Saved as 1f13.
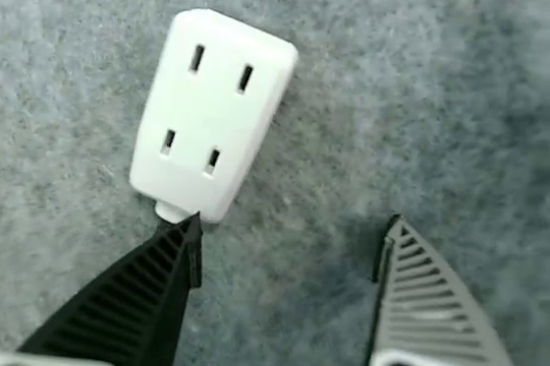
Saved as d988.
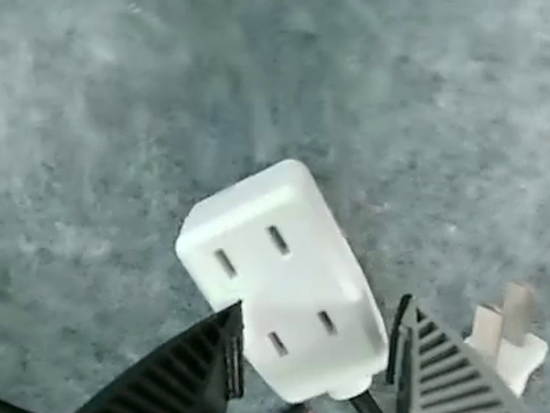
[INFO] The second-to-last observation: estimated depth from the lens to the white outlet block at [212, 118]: 11 cm
